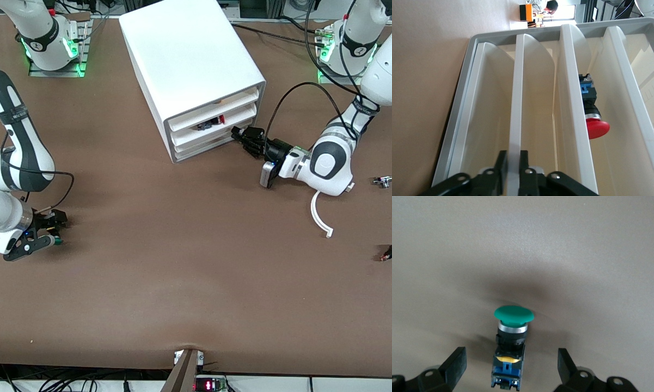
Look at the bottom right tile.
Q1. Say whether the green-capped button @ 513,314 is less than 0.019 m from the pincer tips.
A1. nope

